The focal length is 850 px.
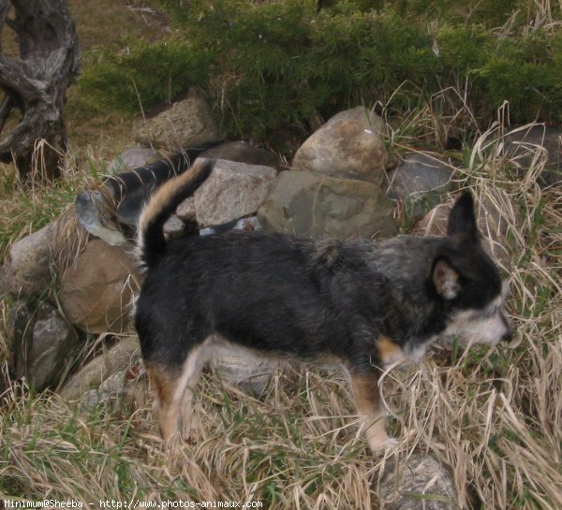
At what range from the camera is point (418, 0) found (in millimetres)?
6195

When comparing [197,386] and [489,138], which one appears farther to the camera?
[489,138]

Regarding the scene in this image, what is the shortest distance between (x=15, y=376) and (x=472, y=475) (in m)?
3.04

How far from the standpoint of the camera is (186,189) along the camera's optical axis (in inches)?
161

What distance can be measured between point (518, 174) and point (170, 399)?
2876 mm

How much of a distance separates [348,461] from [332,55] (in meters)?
3.10

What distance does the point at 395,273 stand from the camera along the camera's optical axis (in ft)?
13.7

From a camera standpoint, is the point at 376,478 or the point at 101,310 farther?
the point at 101,310

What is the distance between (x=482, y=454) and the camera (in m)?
4.25

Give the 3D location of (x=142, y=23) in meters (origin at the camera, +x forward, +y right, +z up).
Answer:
(11.82, -1.93, 3.23)

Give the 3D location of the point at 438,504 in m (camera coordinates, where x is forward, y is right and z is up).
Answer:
(3.95, 0.73, -1.16)

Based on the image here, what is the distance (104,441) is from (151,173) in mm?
2099

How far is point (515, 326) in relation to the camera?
4.76 meters

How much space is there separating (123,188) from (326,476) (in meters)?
2.65

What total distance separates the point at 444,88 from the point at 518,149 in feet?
2.46

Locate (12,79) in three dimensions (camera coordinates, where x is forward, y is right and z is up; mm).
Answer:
(7152, -2266, 1487)

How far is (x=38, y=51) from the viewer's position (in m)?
7.69

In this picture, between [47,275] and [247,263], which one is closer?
[247,263]

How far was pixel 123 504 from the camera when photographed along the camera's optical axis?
13.4 ft

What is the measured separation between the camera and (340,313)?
4195 mm

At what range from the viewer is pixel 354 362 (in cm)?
415
